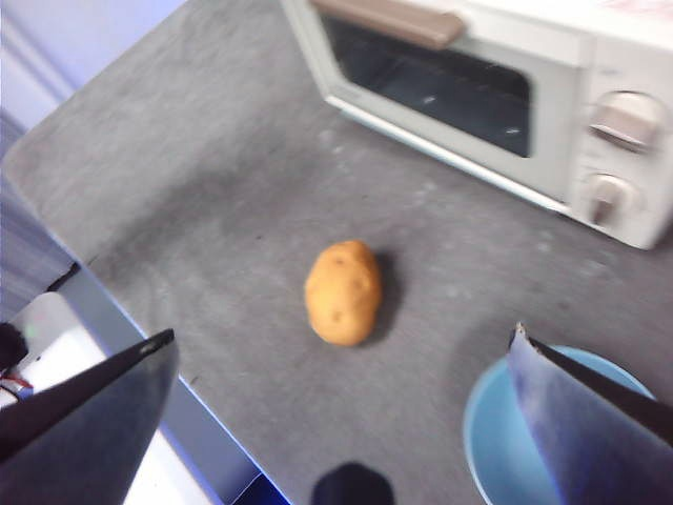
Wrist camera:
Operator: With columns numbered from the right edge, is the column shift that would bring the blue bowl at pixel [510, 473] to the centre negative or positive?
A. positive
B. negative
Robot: A
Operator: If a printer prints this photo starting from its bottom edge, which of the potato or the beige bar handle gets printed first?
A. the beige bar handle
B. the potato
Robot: B
